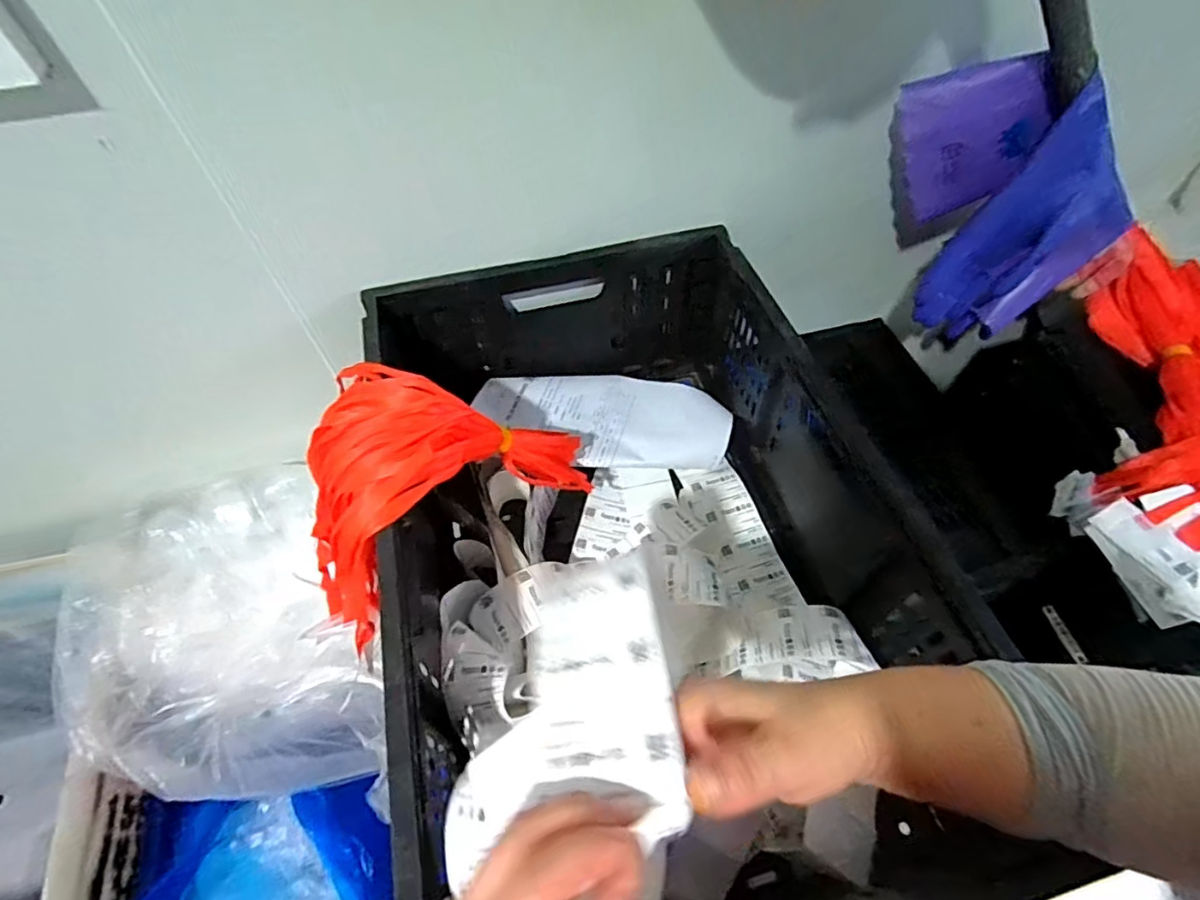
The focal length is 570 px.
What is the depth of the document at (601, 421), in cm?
68.9
